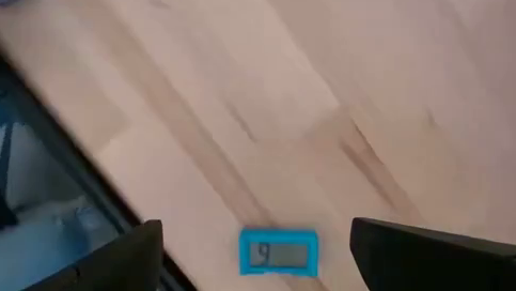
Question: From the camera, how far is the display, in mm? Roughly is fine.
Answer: 279 mm

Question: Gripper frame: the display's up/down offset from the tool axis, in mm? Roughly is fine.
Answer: 99 mm down

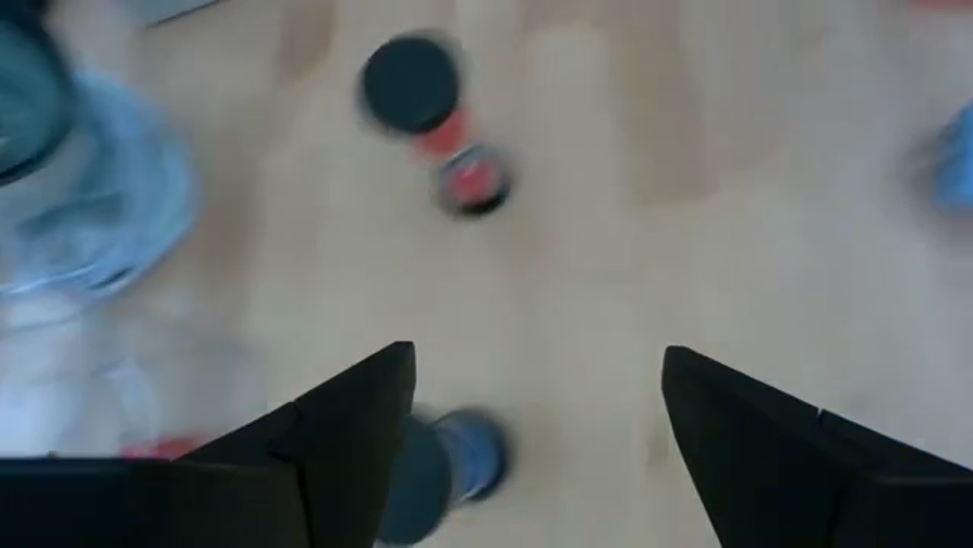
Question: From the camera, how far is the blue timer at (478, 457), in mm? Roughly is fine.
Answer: 229 mm

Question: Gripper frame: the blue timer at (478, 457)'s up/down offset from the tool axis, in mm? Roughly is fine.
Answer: 101 mm down

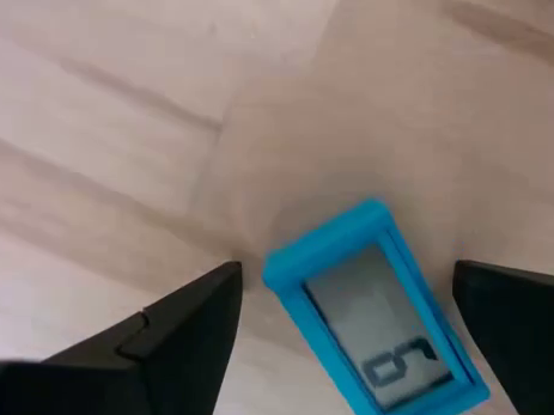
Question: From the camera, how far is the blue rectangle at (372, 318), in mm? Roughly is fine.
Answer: 104 mm

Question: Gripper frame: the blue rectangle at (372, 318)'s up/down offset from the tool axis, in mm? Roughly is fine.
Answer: 7 mm down

